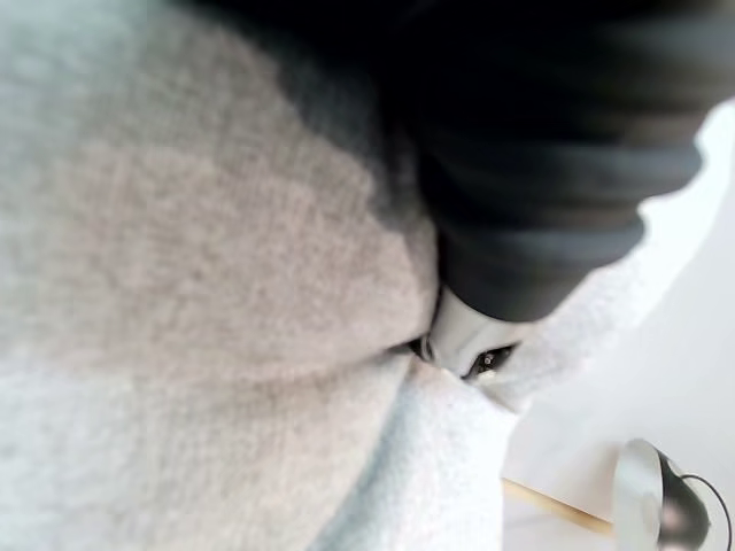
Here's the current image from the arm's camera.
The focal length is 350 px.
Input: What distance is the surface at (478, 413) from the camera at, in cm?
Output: Around 10.3 centimetres.
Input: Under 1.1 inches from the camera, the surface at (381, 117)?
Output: No.
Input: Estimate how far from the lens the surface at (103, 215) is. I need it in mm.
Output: Around 49 millimetres.
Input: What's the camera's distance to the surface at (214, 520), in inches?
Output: Around 2.5 inches.
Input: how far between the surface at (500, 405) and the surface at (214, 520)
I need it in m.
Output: Around 0.079 metres.
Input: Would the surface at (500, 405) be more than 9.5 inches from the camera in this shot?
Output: No.
